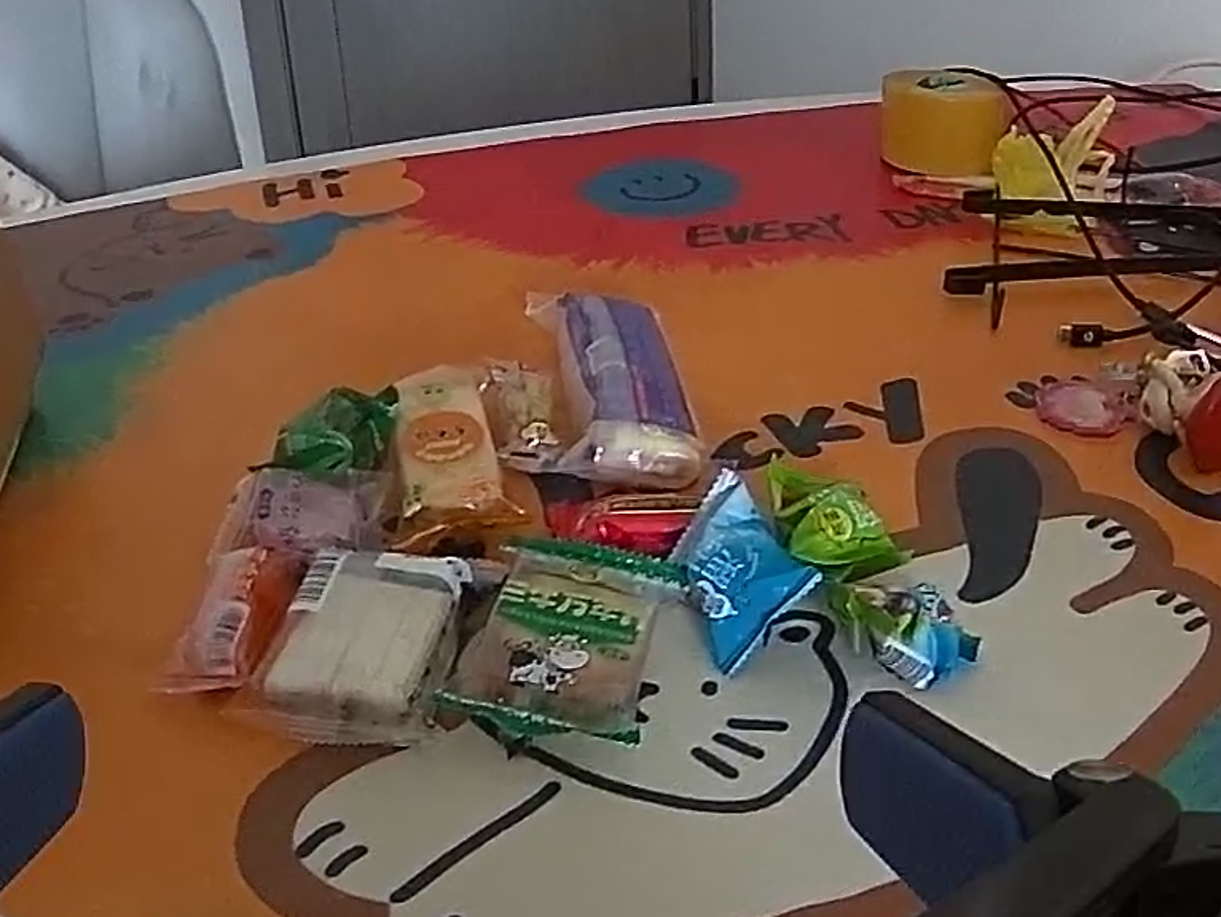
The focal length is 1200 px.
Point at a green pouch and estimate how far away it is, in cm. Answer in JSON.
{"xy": [330, 429], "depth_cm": 44.4}
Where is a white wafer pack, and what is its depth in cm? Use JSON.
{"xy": [356, 641], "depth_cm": 36.2}
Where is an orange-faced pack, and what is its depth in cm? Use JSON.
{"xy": [447, 448], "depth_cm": 44.4}
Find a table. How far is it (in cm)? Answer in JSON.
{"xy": [794, 874], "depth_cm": 30.1}
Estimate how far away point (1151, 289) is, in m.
0.544
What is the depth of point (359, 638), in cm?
36.2
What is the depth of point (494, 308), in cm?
58.8
